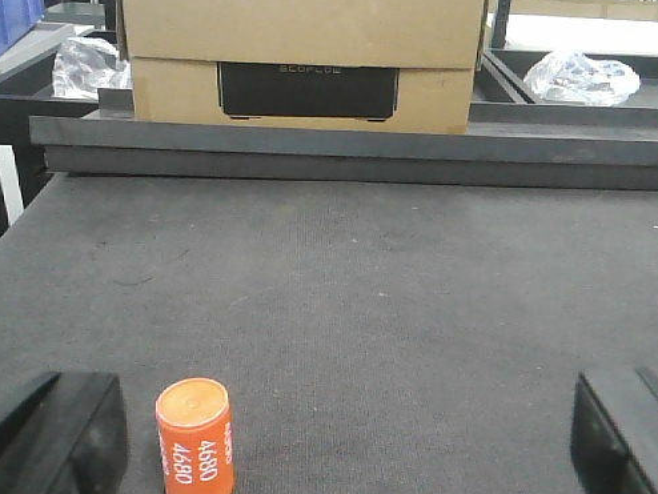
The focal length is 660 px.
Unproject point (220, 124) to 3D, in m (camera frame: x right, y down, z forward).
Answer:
(-0.146, -0.166, 0.891)

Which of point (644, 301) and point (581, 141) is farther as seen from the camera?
point (581, 141)

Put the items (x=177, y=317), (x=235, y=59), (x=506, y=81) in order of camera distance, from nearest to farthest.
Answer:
(x=177, y=317) → (x=235, y=59) → (x=506, y=81)

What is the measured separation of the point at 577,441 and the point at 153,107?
846mm

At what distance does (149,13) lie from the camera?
81.7 centimetres

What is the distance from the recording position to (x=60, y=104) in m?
1.22

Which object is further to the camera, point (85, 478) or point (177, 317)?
point (177, 317)

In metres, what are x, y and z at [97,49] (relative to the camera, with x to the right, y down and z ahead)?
(-0.466, -0.400, 1.342)

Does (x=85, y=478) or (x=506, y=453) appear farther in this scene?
(x=506, y=453)

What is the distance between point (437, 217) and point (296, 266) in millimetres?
217

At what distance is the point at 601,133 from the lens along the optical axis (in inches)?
44.72

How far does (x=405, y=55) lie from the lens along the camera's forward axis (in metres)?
0.86

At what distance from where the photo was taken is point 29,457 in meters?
0.09

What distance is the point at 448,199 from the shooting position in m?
0.89

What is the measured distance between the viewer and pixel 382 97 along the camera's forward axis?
0.90 m

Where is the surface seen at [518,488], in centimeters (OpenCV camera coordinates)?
(13.5, 17.1, 47.6)

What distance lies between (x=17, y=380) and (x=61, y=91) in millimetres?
937

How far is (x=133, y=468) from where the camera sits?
48.0 cm

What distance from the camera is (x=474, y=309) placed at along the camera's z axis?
667mm

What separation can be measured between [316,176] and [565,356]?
433mm

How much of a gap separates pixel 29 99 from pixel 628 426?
132.3cm

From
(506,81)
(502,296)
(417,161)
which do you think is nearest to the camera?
(502,296)

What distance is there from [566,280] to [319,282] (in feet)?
0.90
